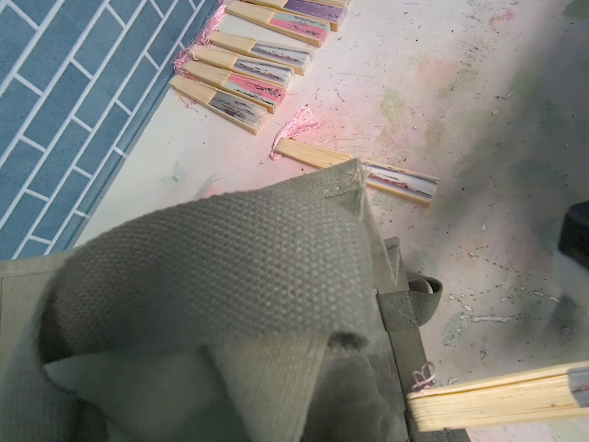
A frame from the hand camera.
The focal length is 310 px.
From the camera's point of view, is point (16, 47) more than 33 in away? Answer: no
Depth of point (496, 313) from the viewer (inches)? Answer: 12.2 in
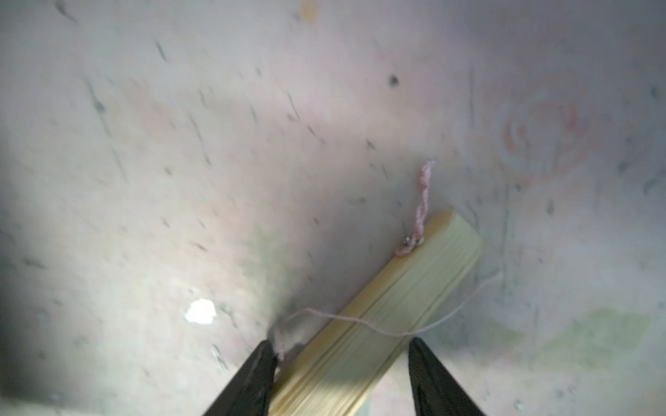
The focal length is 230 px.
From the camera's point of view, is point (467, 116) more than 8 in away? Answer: no
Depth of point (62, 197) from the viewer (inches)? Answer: 3.2 in
